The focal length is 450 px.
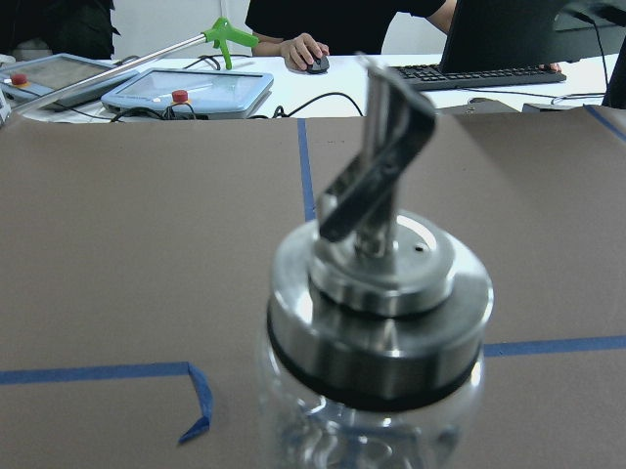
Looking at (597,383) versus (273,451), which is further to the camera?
(597,383)

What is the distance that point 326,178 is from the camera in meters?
0.48

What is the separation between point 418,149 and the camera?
0.14m

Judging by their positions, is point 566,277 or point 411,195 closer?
point 566,277

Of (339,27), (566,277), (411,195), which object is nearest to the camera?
(566,277)

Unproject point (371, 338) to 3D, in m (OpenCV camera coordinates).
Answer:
(0.020, 0.037, 0.159)

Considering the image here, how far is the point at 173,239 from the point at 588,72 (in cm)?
112.6

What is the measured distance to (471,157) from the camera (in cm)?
51.7

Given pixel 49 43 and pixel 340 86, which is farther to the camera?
pixel 49 43

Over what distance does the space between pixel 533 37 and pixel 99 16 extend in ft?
4.07

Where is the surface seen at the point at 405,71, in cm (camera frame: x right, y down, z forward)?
(21.1, -37.4, 104.8)

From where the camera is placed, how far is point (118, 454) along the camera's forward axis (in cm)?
23.8

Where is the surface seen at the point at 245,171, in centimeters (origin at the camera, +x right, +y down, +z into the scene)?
(-7.5, -6.6, 48.7)

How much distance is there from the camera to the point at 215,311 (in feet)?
1.06

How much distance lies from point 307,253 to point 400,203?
28.4 centimetres

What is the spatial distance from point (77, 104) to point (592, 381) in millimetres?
958

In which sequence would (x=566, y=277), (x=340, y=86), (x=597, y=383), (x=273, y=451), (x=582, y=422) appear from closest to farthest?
(x=273, y=451) < (x=582, y=422) < (x=597, y=383) < (x=566, y=277) < (x=340, y=86)

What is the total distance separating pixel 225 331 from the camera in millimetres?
307

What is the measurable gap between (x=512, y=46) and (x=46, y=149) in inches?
25.28

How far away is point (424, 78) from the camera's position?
100.7 centimetres

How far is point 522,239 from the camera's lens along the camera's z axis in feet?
1.29

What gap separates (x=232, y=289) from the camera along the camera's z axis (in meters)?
0.34

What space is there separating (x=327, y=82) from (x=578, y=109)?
55.6 centimetres
